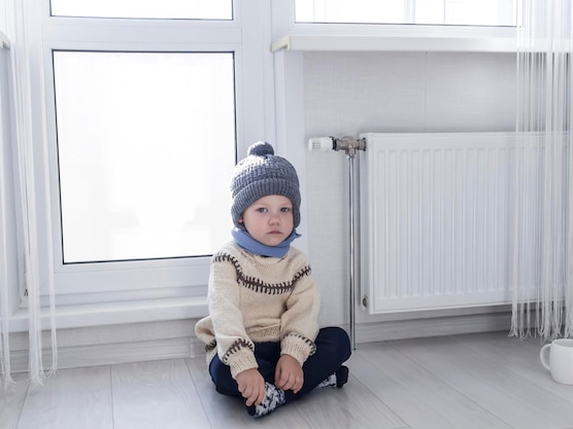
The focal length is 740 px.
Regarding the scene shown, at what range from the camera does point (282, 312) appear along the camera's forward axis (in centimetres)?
188

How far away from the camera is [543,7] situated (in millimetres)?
2109

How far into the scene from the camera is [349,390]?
5.92 feet

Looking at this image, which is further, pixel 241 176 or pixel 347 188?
pixel 347 188

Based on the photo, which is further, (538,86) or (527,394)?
(538,86)

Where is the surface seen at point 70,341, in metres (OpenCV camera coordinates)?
(-0.59, 0.35, 2.02)

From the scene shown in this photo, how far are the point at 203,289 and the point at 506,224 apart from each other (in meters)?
0.92

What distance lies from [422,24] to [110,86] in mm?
959

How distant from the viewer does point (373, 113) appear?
219cm

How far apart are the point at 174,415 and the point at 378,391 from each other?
49 centimetres

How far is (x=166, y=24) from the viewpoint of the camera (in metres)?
2.10

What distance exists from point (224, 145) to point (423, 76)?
0.63m

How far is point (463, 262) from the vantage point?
7.14 feet

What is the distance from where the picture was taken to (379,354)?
83.3 inches

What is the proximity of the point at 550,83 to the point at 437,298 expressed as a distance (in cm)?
70

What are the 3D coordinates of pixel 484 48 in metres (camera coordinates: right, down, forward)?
(0.57, -0.47, 2.12)

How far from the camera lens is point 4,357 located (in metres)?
1.87

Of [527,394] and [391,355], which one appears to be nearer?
[527,394]

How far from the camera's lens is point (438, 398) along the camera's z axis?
68.0 inches

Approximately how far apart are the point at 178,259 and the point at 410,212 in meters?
0.69

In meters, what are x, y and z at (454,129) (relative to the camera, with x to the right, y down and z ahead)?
(0.51, -0.26, 2.25)
